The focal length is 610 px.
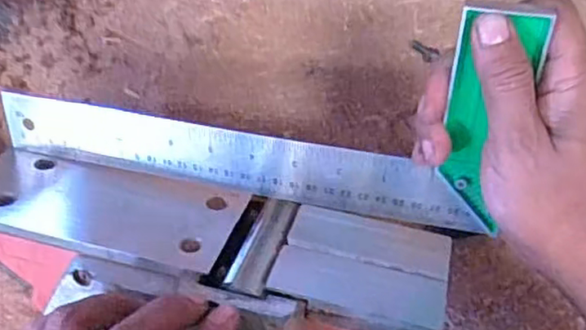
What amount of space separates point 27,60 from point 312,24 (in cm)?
22.0

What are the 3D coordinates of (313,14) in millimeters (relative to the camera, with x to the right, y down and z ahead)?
(16, -116, 469)

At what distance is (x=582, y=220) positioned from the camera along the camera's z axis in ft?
0.85

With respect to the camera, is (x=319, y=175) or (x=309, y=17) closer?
(x=319, y=175)

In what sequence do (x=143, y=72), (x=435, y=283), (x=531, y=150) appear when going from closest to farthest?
(x=531, y=150) < (x=435, y=283) < (x=143, y=72)

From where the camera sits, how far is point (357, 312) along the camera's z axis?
29.7cm

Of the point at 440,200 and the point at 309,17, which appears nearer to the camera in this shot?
the point at 440,200

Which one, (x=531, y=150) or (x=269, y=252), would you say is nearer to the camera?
(x=531, y=150)

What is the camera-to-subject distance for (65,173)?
377 millimetres

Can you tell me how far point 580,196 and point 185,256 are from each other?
0.639 ft

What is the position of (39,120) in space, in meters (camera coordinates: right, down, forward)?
(-0.159, -0.028, 0.383)

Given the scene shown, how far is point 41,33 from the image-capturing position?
1.537ft

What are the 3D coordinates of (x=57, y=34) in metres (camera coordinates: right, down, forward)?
(-0.180, -0.100, 0.468)

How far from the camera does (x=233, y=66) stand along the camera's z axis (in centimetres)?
46.6

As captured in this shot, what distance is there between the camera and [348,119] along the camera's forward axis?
1.511 ft

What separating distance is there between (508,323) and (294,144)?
0.779 feet

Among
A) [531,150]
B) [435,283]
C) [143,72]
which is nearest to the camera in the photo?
[531,150]

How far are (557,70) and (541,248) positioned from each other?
0.08 meters

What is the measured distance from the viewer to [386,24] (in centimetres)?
46.8

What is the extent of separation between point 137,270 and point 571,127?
22.1 cm

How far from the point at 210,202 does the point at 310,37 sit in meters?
0.17

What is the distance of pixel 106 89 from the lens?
0.46 metres

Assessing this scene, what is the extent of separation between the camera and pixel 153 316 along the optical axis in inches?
10.30
